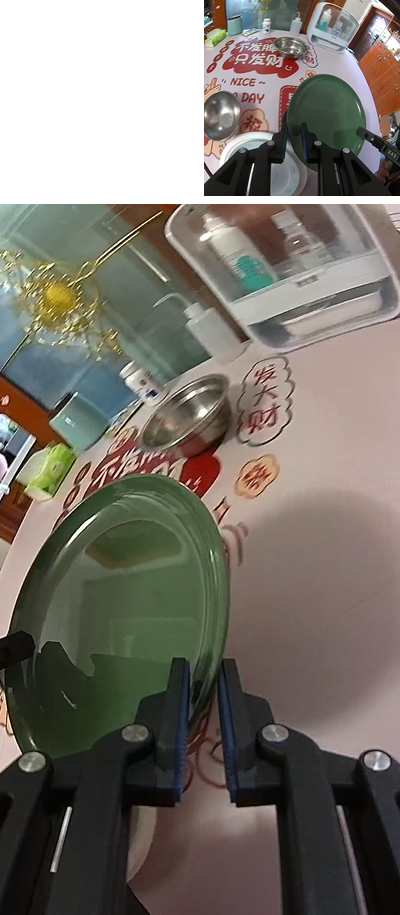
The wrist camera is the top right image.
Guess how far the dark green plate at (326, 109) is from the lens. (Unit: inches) 6.3 inches
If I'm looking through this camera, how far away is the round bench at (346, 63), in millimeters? 508 millimeters
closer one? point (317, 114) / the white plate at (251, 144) point (317, 114)
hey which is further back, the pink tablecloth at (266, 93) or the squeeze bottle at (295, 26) the squeeze bottle
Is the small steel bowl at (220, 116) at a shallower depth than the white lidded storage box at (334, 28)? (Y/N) Y
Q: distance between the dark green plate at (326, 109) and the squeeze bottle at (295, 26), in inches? 21.0 inches
